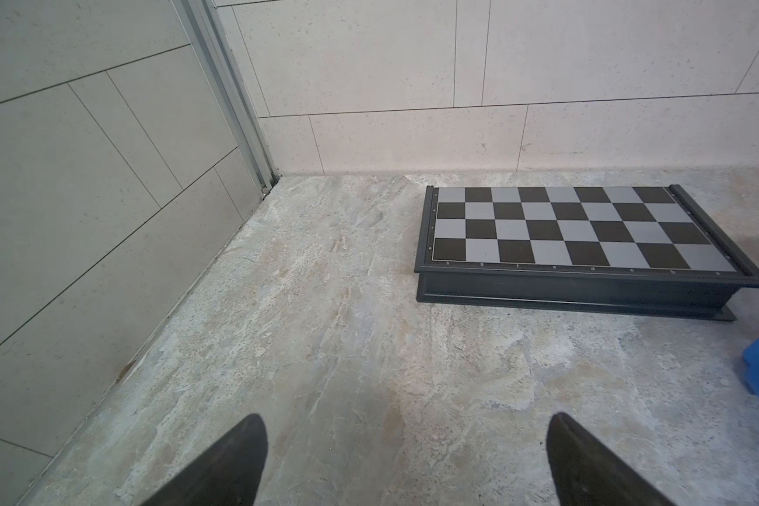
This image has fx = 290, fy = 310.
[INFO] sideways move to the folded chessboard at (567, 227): right: 13.8 centimetres
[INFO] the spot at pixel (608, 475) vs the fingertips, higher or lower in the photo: lower
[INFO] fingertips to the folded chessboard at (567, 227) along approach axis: 17.7 centimetres
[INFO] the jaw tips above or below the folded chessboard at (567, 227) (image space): below
